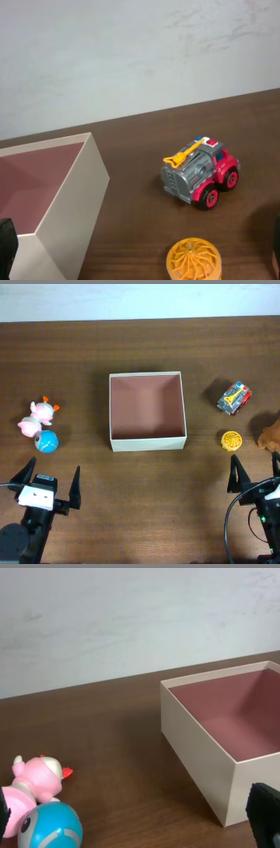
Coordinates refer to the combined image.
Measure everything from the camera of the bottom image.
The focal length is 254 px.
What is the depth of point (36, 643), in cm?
56.2
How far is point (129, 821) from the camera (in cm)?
28.4
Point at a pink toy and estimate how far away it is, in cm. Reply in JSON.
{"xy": [32, 782], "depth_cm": 29.7}
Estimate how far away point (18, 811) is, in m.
0.257
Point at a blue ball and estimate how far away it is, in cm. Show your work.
Pixel: (52, 828)
Endpoints: (22, 822), (80, 822)
Span in pixels = 80 − 22 = 58 px
Actual span ≈ 5.2 cm
Depth = focal length × actual span ÷ span in pixels = 254 × 5.2 ÷ 58 = 22.8 cm
